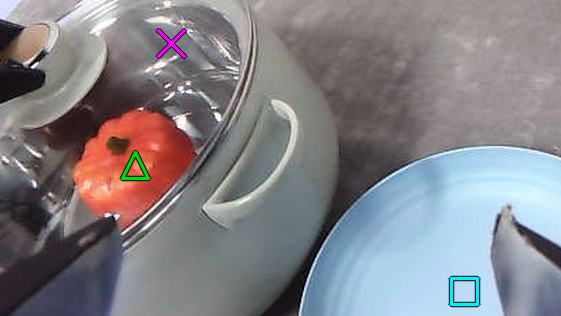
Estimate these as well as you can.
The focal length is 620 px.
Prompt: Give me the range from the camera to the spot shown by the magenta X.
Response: approximately 47.0 cm

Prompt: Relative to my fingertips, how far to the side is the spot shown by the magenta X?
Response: left 10.2 cm

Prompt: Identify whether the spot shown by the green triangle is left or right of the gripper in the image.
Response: left

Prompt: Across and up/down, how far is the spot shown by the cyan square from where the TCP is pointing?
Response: right 8.9 cm, down 15.2 cm

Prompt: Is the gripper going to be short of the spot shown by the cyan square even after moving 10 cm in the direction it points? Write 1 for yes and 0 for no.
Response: 1

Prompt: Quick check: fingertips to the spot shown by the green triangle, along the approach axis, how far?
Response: approximately 24.0 cm

